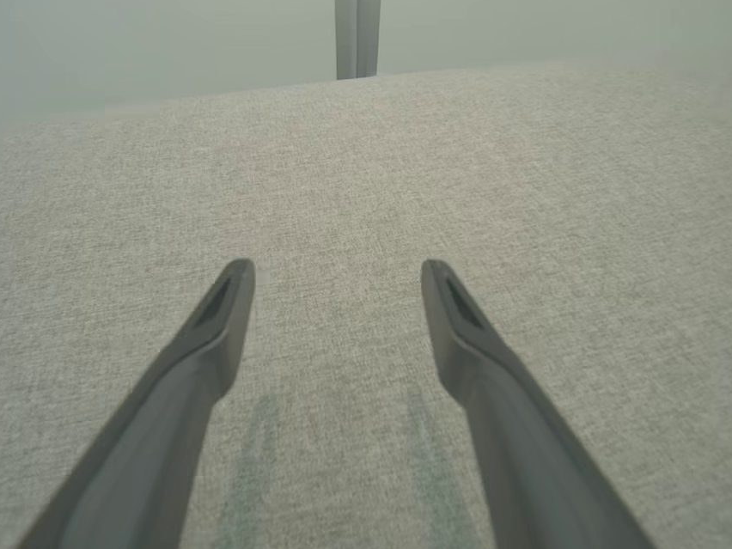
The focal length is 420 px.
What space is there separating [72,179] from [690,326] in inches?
11.72

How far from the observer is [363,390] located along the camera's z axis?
14.1cm

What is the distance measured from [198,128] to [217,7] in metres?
0.376

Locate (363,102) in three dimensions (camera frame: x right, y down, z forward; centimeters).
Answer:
(-0.1, -12.3, 29.4)

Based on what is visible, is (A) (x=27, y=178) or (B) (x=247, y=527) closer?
(B) (x=247, y=527)

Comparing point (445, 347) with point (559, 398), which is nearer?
point (445, 347)

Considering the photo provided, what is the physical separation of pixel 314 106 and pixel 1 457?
258 mm

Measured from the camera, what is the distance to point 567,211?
0.675ft

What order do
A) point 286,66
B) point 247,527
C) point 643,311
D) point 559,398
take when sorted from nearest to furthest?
point 247,527 → point 559,398 → point 643,311 → point 286,66

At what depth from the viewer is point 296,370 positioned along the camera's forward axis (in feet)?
0.474

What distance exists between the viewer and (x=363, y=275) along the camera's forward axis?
0.173 metres

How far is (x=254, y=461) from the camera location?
125 mm

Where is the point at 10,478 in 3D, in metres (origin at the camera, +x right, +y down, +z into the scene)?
(-0.106, 0.062, 0.115)

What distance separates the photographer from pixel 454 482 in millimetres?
125

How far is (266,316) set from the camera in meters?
0.158

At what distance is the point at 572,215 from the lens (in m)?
0.204

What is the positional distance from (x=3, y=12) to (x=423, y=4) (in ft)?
1.860

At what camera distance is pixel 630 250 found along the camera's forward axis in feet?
0.622

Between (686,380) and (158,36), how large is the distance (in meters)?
0.646

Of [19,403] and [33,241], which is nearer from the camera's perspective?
[19,403]

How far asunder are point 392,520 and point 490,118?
9.41 inches

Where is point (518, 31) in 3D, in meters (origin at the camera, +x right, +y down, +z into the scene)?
(0.248, -0.396, 0.677)

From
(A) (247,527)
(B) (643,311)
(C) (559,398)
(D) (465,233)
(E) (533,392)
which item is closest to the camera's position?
(E) (533,392)
